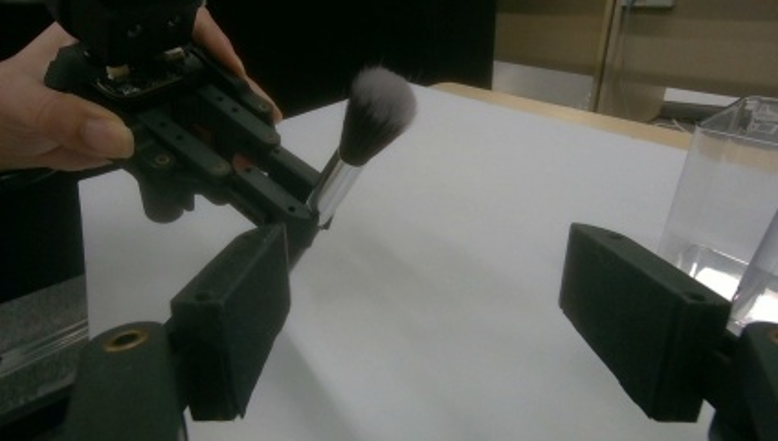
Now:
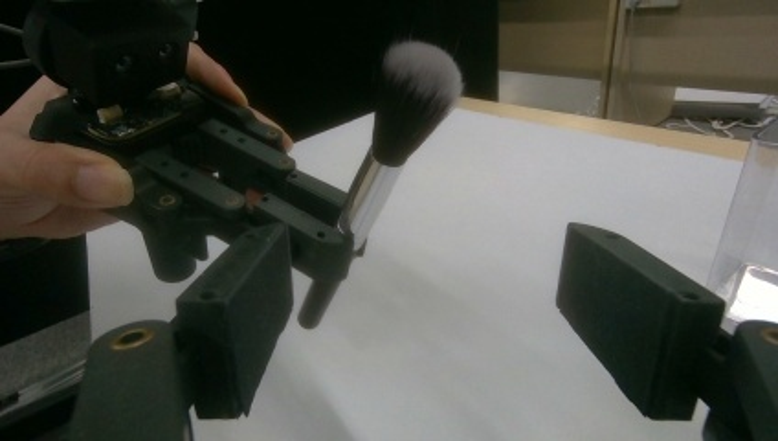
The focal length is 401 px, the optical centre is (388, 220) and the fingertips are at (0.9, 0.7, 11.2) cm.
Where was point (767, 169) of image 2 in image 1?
[709, 157]
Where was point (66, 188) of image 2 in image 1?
[75, 136]
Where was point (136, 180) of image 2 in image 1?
[137, 138]
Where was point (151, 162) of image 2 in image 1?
[151, 121]
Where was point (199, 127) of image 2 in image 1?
[197, 92]
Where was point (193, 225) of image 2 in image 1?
[183, 183]
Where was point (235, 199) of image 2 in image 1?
[222, 166]
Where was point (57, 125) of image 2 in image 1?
[70, 77]
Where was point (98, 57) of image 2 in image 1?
[112, 25]
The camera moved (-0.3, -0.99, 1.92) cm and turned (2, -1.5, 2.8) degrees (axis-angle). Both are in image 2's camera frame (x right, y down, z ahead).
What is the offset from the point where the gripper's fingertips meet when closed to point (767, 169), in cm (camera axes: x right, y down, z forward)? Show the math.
Same point in image 1: (709, 157)
Lens distortion: small
With the camera's turn undone = (709, 157) rotated by (-2, 1.5, -2.8) degrees = (722, 154)
Shift in x = 722 - 767 = -45 px
Pixels from centre = 722 - 388 = 334 px
Depth = (focal length * move right - pixels from centre * move ahead) / shift = (401 * (-0.3) - 334 * 1.92) / (-45) = (-120.3 - 641.28) / (-45) = -761.58 / (-45) = 16.9 cm
Right of the camera ≈ 16.2 cm
Down from the camera ≈ -2.1 cm
From the fingertips = (right, down, depth) - fingertips = (16.2, -2.1, 16.9) - (0.9, 0.7, 11.2) = (15.3, -2.8, 5.7) cm
Between the fingers? no
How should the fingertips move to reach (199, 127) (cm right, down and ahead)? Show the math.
Same point in image 1: (197, 92)
Lens distortion: small
With the camera's turn undone = (197, 92) rotated by (-2, 1.5, -2.8) degrees = (206, 118)
Shift in y = 118 - 127 = -9 px, too small to triangulate
Depth by eye ≈ 18.0 cm
Right of the camera = (x - centre x) * depth / focal length = (199 - 388) * 18.0 / 401 = -8.5 cm
Down from the camera = (y - centre y) * depth / focal length = (127 - 220) * 18.0 / 401 = -4.2 cm
From the fingertips = (right, down, depth) - fingertips = (-8.5, -4.2, 18.0) - (0.9, 0.7, 11.2) = (-9.4, -4.9, 6.8) cm
Between the fingers? no
